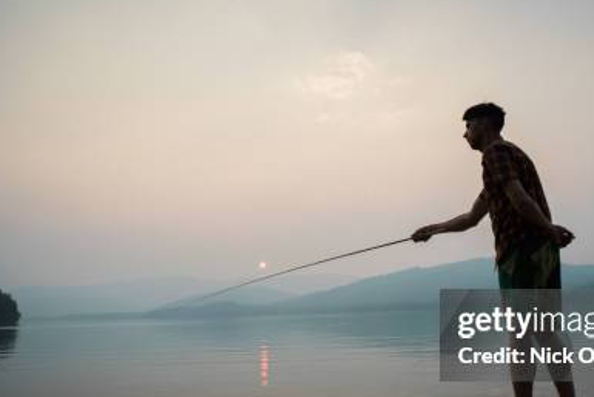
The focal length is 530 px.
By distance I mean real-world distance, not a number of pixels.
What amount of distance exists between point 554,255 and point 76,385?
744 inches

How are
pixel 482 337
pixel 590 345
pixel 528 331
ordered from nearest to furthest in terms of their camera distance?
pixel 528 331, pixel 590 345, pixel 482 337

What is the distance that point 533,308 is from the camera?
4.54 meters

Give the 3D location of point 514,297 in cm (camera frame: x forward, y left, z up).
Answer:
(468, -203, -92)

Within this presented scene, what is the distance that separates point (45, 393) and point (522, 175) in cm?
1741

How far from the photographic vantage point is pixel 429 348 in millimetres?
29105

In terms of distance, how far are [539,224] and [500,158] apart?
0.73 m

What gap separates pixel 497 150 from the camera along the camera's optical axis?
194 inches

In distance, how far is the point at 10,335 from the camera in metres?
76.3

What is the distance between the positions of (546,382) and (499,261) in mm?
12283

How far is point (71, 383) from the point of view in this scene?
19.9 m

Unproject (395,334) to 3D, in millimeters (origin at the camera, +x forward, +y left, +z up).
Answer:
(45060, -8748, -11993)

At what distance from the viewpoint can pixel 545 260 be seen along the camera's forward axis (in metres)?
4.66

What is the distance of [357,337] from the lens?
4371cm

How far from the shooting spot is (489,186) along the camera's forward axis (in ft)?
16.5

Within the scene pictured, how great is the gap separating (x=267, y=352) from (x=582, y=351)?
58.1 ft

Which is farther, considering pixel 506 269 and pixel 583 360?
pixel 583 360

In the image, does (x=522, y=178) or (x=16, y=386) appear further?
(x=16, y=386)

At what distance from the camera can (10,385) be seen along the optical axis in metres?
20.1

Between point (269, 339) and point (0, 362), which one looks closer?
point (0, 362)

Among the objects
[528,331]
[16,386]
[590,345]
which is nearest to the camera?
[528,331]

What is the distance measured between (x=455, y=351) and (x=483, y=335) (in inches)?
866

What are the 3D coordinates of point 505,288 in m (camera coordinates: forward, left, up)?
(4.81, -1.99, -0.86)
